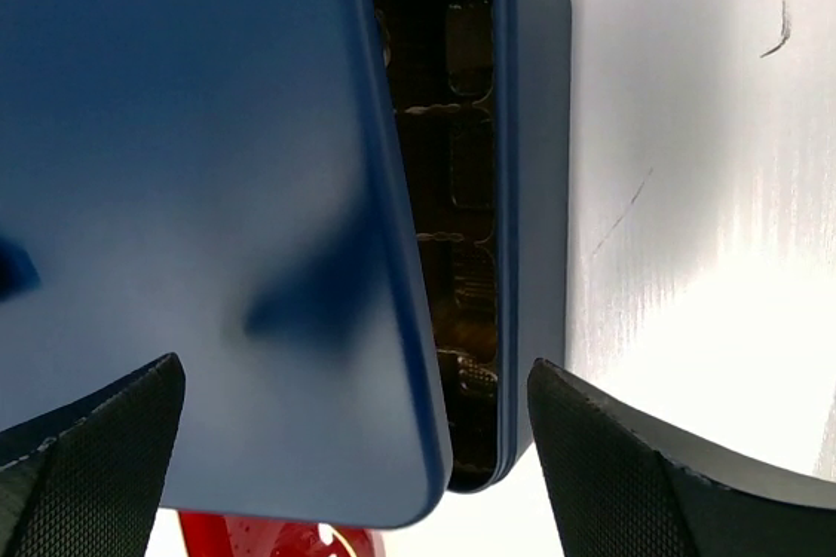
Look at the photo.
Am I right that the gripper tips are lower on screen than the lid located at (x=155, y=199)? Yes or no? Yes.
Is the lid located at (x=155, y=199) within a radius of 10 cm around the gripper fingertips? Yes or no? Yes.
